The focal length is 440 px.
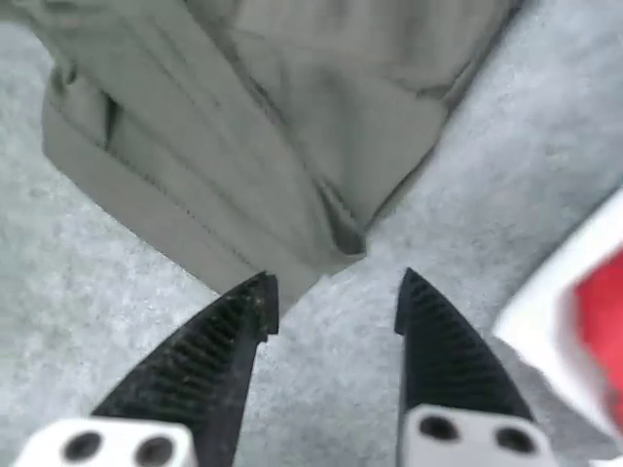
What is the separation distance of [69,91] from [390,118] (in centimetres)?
11.7

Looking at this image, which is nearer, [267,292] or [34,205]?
[267,292]

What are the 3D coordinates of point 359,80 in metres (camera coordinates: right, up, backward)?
(0.019, 0.054, -0.162)

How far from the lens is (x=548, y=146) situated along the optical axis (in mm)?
171

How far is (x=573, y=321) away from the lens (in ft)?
0.509

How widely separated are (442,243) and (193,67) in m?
0.119

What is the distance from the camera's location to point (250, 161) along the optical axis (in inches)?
6.67

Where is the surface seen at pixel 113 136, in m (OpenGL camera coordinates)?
(-0.072, 0.035, -0.167)

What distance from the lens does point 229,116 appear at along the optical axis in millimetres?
164

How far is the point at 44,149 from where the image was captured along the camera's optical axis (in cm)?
16.6

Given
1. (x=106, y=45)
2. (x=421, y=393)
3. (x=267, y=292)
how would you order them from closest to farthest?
(x=421, y=393), (x=267, y=292), (x=106, y=45)

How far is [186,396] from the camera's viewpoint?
86 mm

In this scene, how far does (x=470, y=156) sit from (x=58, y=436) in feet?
0.515

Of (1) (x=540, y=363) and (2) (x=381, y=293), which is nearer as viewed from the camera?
(1) (x=540, y=363)

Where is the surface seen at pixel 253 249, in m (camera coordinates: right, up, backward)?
(-0.022, -0.008, -0.181)

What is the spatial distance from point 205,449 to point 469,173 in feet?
0.459

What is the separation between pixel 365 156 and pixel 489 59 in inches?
2.18

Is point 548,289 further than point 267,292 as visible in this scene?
Yes

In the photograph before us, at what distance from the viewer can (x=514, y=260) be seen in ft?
0.613

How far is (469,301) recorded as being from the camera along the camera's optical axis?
0.193 meters

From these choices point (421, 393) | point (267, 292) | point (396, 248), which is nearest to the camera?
point (421, 393)

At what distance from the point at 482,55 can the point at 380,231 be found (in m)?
0.074

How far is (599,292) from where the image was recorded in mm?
143
